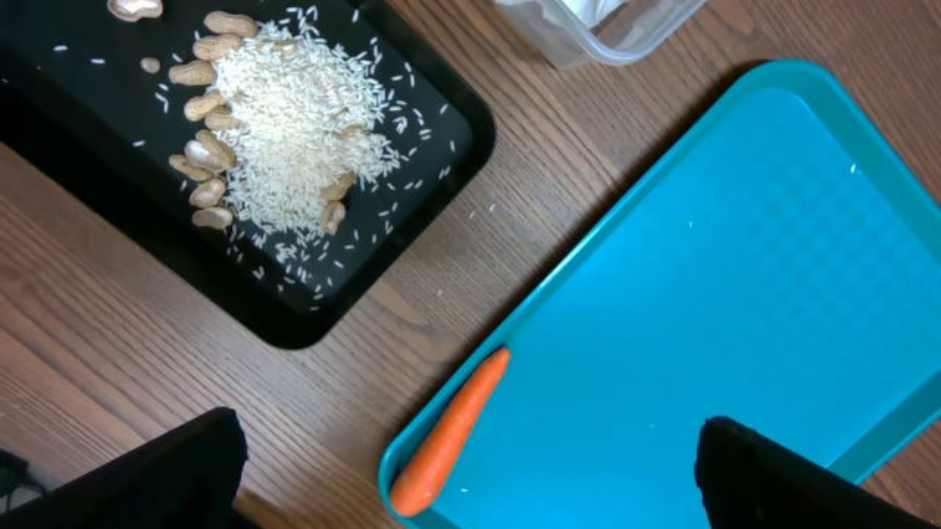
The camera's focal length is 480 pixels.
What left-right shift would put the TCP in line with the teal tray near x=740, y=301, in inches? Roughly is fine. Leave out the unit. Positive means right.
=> +8
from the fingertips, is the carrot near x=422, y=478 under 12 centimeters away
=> no
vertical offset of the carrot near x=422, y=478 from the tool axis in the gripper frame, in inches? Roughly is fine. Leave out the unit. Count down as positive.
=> +8
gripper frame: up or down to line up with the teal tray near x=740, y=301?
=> down
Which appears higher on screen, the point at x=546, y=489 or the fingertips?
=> the fingertips
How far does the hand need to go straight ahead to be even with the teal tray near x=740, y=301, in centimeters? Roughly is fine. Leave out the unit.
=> 22
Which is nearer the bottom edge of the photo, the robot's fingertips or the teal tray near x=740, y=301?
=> the robot's fingertips
